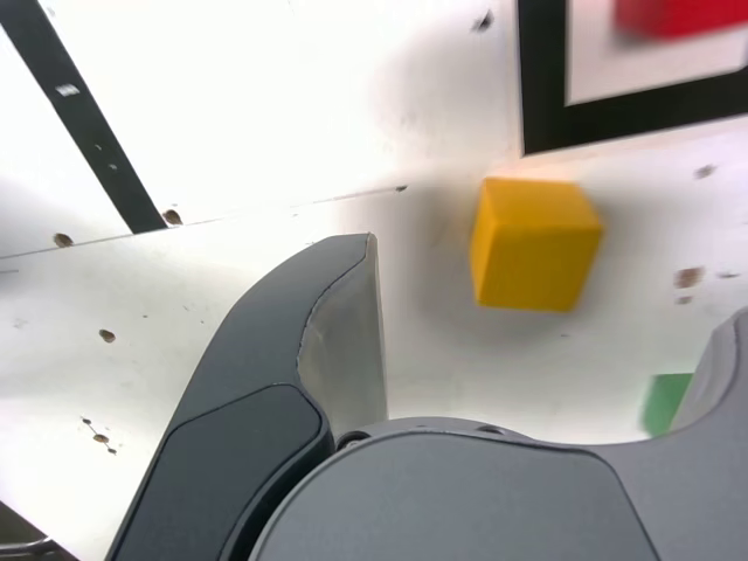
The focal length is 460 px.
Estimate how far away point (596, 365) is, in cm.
25.9
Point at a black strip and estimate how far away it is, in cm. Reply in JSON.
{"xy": [29, 29], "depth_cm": 17.4}
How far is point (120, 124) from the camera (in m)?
0.19
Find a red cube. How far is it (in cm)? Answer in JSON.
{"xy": [707, 18], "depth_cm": 15.6}
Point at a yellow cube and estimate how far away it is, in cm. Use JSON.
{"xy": [539, 228], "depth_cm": 16.4}
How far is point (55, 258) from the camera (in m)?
0.24
